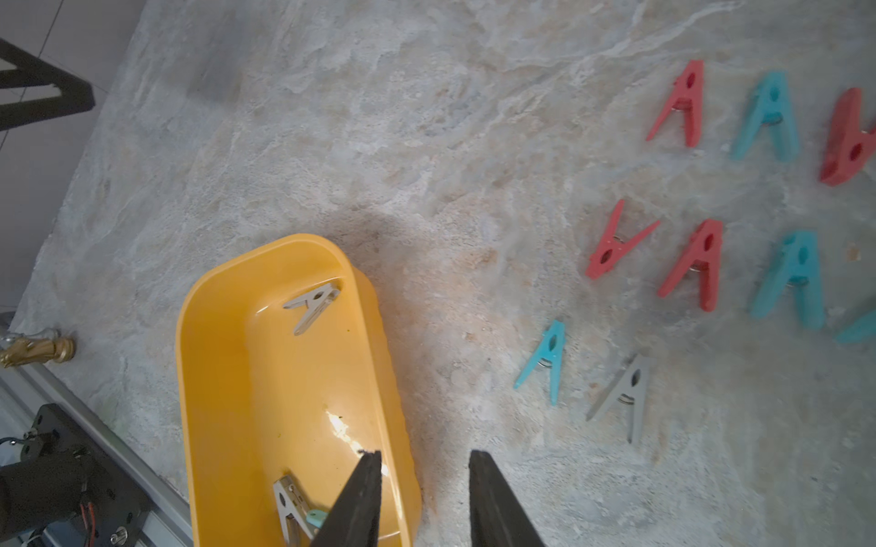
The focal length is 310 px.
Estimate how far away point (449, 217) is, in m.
0.266
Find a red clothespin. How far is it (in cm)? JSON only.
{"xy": [701, 257], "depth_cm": 20.0}
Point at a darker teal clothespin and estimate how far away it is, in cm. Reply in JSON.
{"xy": [549, 354], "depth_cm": 22.0}
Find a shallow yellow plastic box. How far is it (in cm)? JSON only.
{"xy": [287, 401], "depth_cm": 28.2}
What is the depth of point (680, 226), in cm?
21.6
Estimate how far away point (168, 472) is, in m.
0.318
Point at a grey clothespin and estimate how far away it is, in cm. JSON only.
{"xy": [628, 386], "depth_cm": 20.4}
